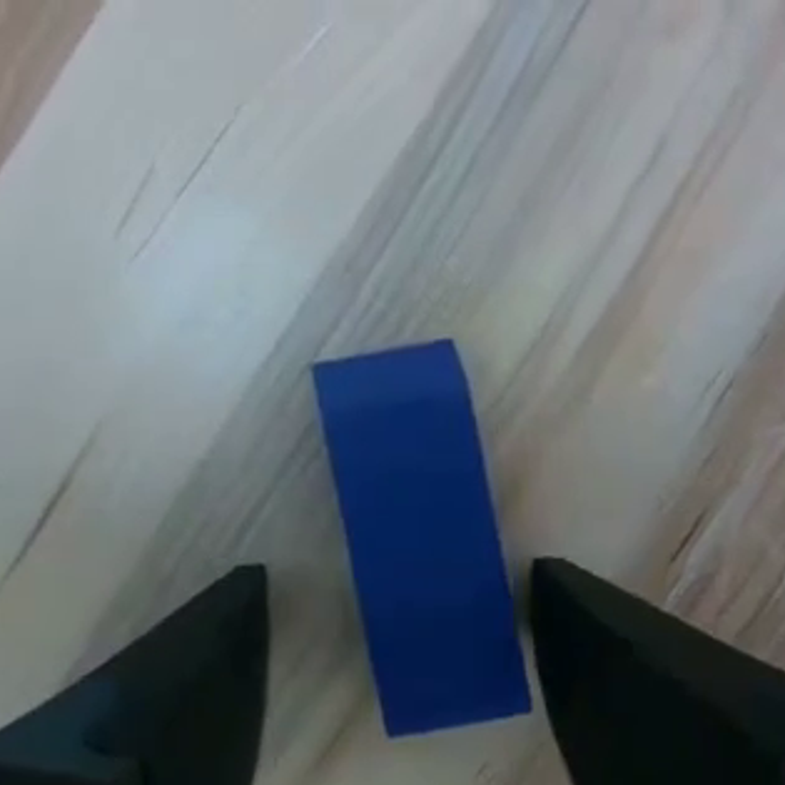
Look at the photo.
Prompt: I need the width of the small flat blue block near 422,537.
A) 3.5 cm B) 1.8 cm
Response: B)

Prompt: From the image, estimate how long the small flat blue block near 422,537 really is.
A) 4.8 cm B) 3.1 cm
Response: A)

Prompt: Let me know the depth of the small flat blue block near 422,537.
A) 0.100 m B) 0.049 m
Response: A)

